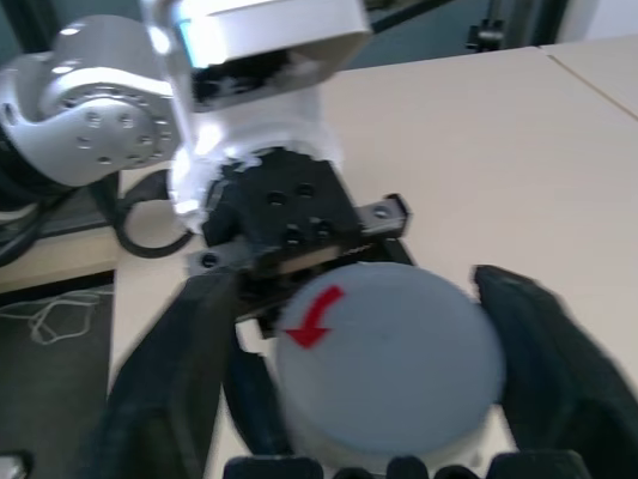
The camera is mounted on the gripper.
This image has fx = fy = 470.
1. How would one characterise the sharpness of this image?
Somewhat blurry, particularly in the foreground.
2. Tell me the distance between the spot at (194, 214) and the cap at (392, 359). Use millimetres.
The distance from the spot at (194, 214) to the cap at (392, 359) is 114 mm.
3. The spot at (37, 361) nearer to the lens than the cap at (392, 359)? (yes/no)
no
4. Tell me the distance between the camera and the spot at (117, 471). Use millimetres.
The spot at (117, 471) is at a depth of 69 mm.
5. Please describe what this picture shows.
A round grey object marked with a curved red arrow sits between dark gripper fingers, with another robotic arm and gripper behind it over a pale tabletop.
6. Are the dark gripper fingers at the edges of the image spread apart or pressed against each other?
The dark gripper fingers are spread apart.
